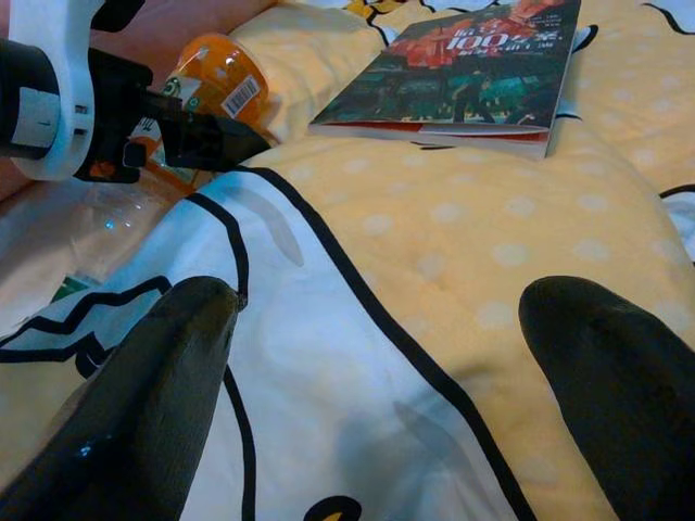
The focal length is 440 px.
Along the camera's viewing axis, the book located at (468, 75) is 28.3 cm out.
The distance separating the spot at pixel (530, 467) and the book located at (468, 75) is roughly 23.6 cm.
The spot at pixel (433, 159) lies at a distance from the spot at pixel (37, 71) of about 17.3 cm.
